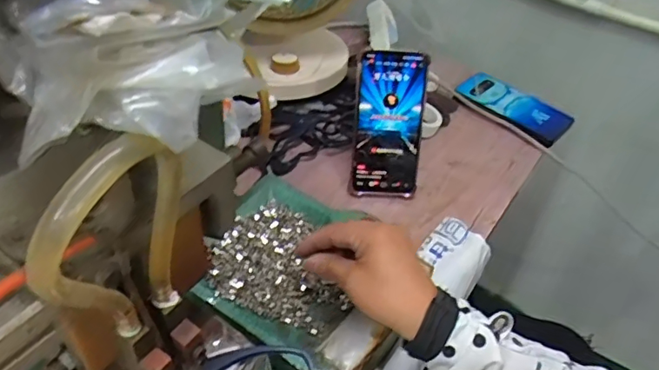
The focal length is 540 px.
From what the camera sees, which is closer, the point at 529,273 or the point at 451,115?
the point at 451,115

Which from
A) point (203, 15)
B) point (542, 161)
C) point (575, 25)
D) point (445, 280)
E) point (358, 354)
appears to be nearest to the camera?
point (203, 15)

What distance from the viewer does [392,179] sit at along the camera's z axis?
63.0 cm

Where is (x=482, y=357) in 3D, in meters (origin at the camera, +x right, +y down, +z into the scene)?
(0.104, 0.118, 0.365)

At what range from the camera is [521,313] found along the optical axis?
1375 millimetres

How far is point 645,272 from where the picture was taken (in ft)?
3.22

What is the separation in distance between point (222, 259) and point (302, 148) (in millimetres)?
256

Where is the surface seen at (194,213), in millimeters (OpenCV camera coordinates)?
(-60, 12, 236)

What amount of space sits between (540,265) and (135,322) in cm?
112.0

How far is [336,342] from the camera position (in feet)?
1.40

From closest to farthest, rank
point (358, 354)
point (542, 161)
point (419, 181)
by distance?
1. point (358, 354)
2. point (419, 181)
3. point (542, 161)

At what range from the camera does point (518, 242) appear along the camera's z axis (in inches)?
45.46

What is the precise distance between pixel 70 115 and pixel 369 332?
34.2cm

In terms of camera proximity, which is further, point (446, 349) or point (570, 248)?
point (570, 248)

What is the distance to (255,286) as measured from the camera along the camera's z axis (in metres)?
0.46

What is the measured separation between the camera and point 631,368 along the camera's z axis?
1.29m

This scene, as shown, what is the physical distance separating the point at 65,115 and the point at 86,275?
3.07 inches

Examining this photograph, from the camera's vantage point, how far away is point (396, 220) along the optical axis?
624 millimetres

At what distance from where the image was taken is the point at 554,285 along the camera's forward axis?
4.000 feet

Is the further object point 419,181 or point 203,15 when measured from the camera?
point 419,181

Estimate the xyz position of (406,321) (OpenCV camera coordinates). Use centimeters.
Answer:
(5.5, 9.8, 38.3)

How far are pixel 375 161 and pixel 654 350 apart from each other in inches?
35.23

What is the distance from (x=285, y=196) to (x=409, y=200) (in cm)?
17.4
